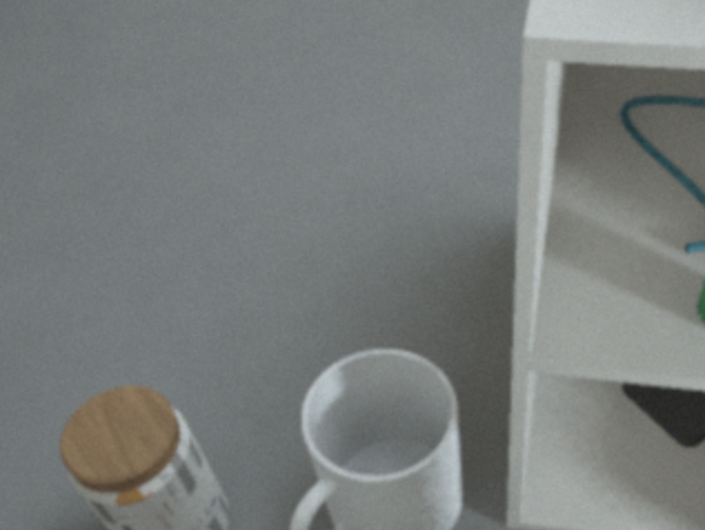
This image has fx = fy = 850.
[request] I want to know how far the jar @ (145, 477) is from the camera. I need it in millimetres. Roughly is fine.
[reply] 462 mm.
[request] How much distance separates the camera from the mug @ (376, 437) in millimetres? Roughly is fine.
[reply] 576 mm.
[request] For this image, is the spot at pixel (597, 497) less than 300 mm away from the camera? Reply YES or NO.
[reply] NO.
[request] Quick sanity check: the spot at pixel (668, 243) more than 900 mm out from the camera? Reply YES or NO.
[reply] NO.
[request] Please estimate how far the jar @ (145, 477) lies from the mug @ (376, 437). I need it in millimetres. Roughly is fine.
[reply] 171 mm.
[request] Relative to the camera, is the spot at pixel (634, 455) nearer than the spot at pixel (147, 477)? Reply YES or NO.
[reply] NO.
[request] Work out whether the spot at pixel (210, 330) or the spot at pixel (590, 470) is the more distant one.
[reply] The spot at pixel (210, 330).
[request] Camera-to-spot at pixel (105, 466) range in millimetres? Roughly is fine.
[reply] 461 mm.
